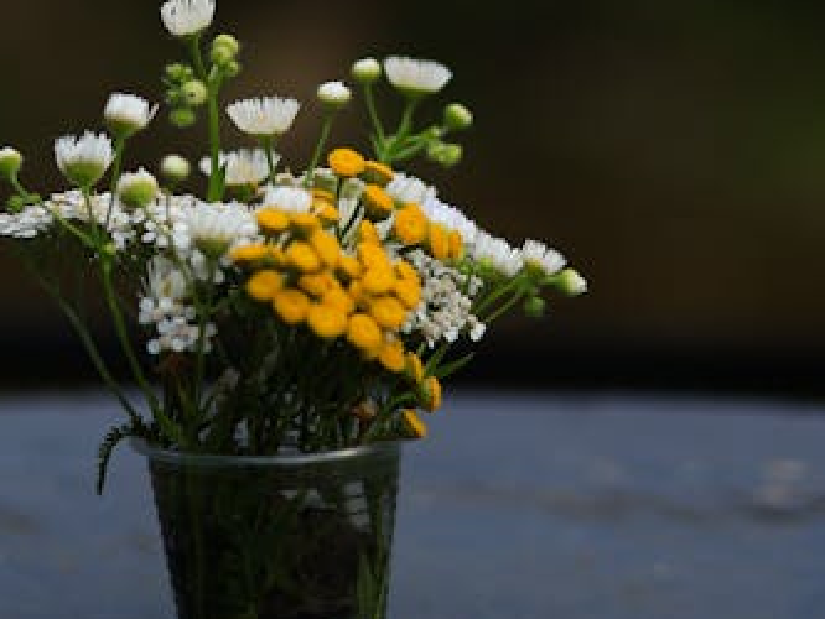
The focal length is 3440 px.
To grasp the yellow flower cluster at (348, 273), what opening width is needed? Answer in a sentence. The yellow flower cluster at (348, 273) is roughly 0.048m across.
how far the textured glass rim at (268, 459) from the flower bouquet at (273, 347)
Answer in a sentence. A string stretched from the textured glass rim at (268, 459) to the flower bouquet at (273, 347) would measure 0.032m.
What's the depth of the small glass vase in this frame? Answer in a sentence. By my estimate, the small glass vase is 0.960m from the camera.
